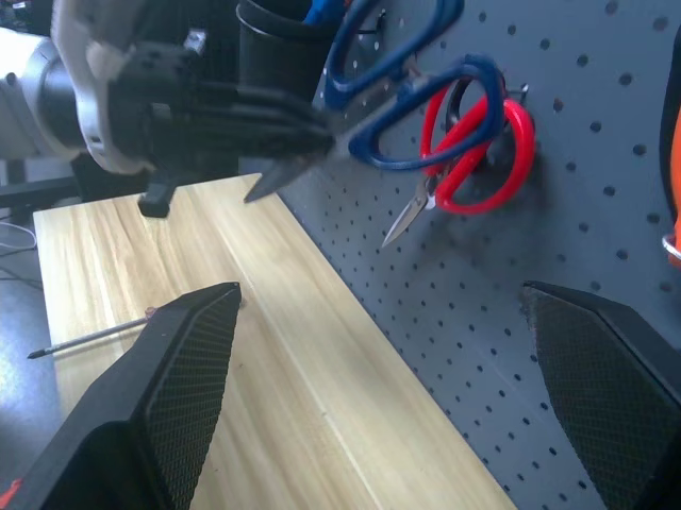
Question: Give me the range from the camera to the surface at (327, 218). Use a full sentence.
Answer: Along the camera's viewing axis, the surface at (327, 218) is 51.0 cm out.

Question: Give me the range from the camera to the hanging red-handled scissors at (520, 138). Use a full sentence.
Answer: Along the camera's viewing axis, the hanging red-handled scissors at (520, 138) is 22.9 cm out.

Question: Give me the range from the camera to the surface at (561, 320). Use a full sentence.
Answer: Along the camera's viewing axis, the surface at (561, 320) is 8.7 cm out.

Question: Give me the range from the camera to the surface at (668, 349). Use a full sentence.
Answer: Along the camera's viewing axis, the surface at (668, 349) is 6.7 cm out.

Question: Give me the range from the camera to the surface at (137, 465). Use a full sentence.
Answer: Along the camera's viewing axis, the surface at (137, 465) is 6.0 cm out.

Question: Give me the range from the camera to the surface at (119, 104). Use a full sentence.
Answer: Along the camera's viewing axis, the surface at (119, 104) is 20.1 cm out.

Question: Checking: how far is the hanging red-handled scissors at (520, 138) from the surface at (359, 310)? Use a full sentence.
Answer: The 3D distance between the hanging red-handled scissors at (520, 138) and the surface at (359, 310) comes to 27.5 cm.

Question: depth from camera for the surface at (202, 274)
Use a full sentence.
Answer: The surface at (202, 274) appears at a camera distance of 45.8 cm.

